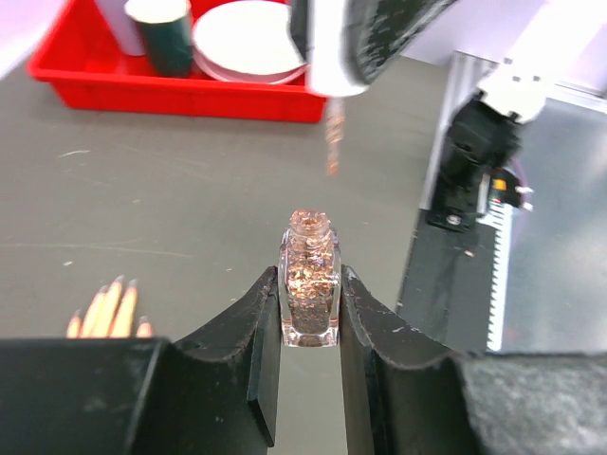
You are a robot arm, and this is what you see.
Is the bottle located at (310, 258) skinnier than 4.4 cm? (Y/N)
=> Y
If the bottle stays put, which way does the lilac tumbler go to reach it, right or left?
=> Right
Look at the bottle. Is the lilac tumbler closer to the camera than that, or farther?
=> Farther
